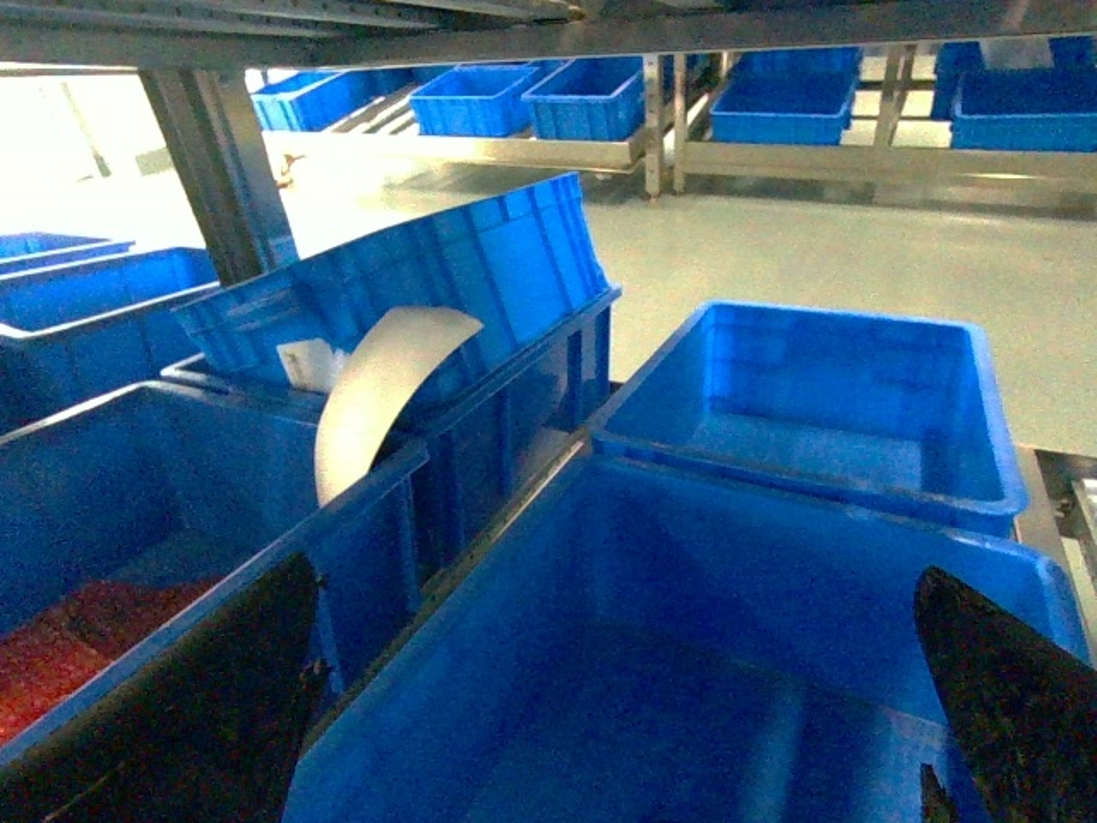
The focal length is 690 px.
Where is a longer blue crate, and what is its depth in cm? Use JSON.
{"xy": [851, 444], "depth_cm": 85.9}
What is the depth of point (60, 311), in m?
1.156
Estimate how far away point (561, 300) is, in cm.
83.6
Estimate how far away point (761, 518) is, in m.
0.497
